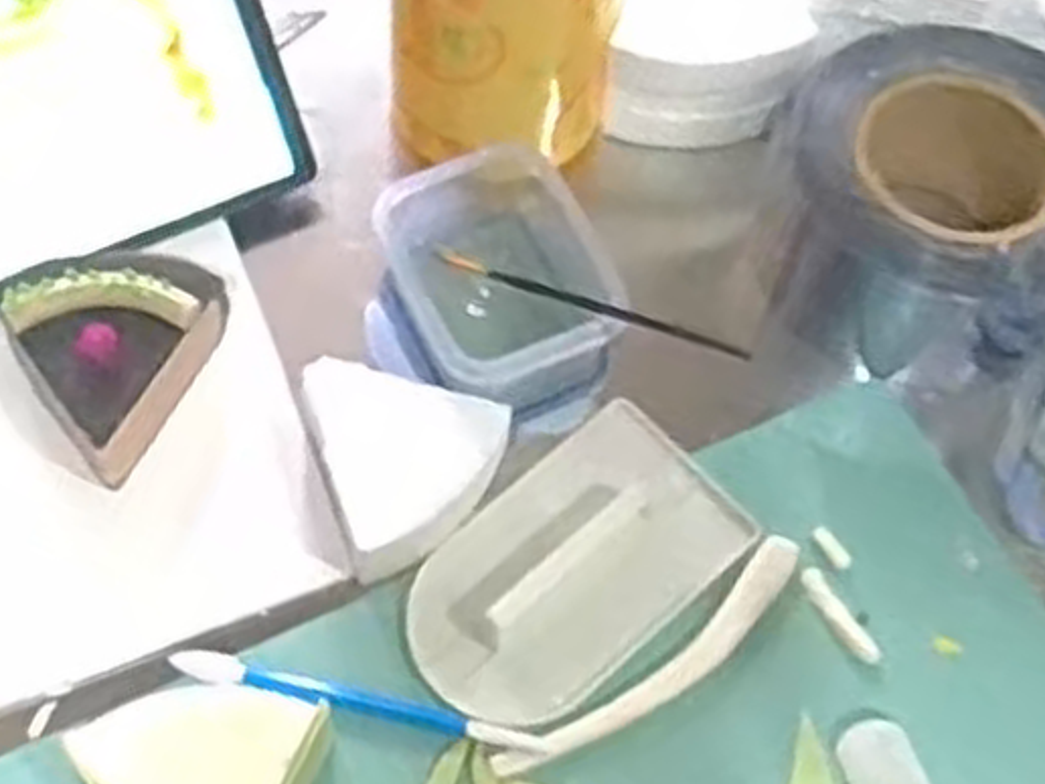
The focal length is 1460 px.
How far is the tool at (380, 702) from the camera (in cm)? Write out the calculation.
Edge pixels: (170, 658), (548, 744)
Physical span across the line of sight ≈ 15.1 cm
Apparent span = √((548 - 170)² + (744 - 658)²) = 388 px
Depth = focal length · physical span / apparent span = 1460 · 15.1 / 388 = 56.8 cm
